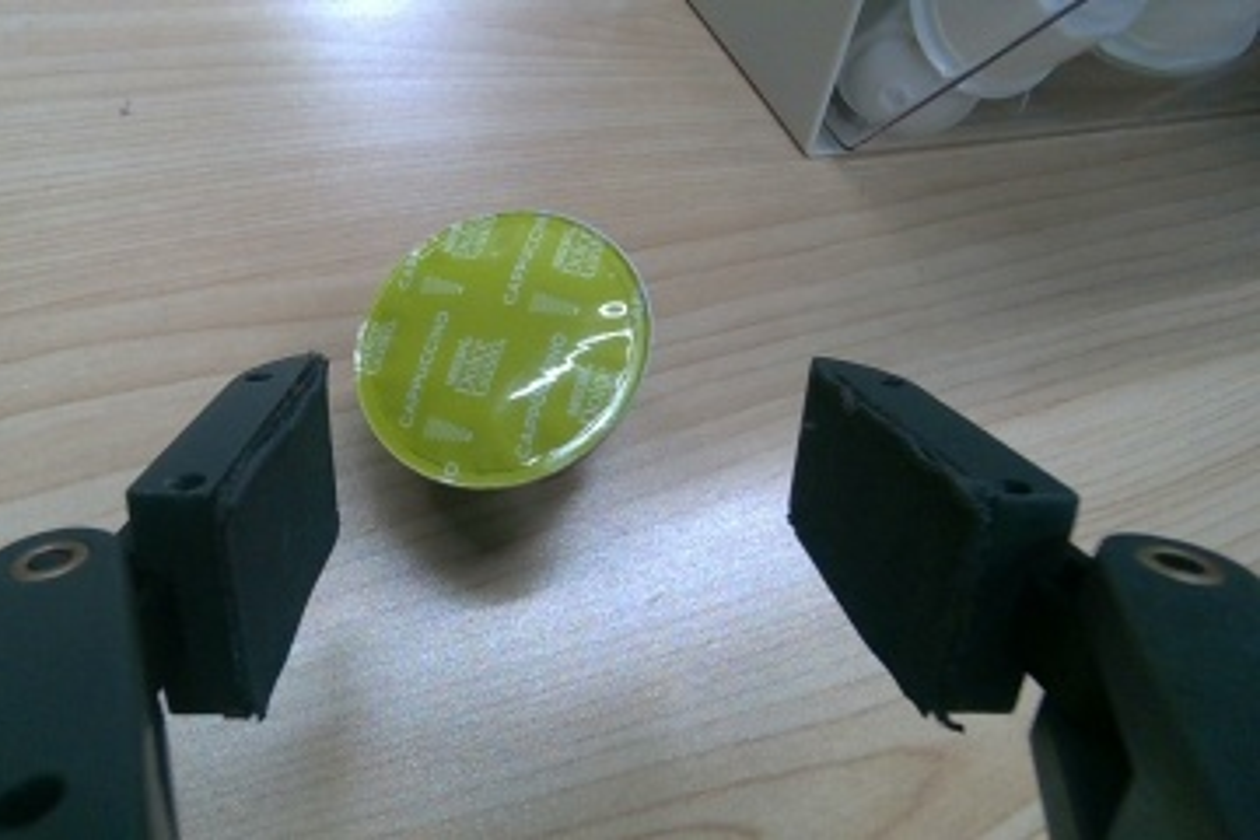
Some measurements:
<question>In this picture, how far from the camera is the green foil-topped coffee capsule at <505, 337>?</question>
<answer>5.0in</answer>
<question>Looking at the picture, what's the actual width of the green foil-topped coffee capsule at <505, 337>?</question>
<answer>2.0in</answer>
